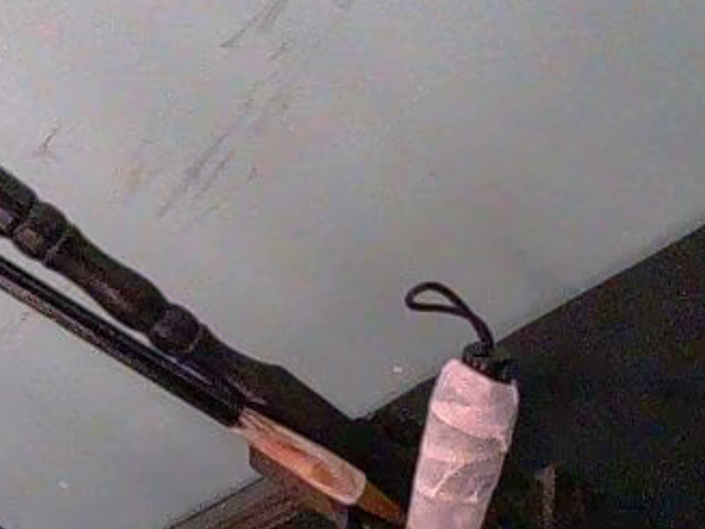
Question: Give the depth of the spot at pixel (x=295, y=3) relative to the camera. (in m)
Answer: 0.321 m

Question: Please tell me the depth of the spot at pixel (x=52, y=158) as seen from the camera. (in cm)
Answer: 39.1 cm

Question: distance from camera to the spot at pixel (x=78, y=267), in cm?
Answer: 19.8 cm

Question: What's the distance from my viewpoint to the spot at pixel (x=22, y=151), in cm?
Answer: 39.1 cm

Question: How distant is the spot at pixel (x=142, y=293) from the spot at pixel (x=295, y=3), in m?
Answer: 0.160 m

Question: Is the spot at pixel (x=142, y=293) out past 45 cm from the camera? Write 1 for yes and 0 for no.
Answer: 0

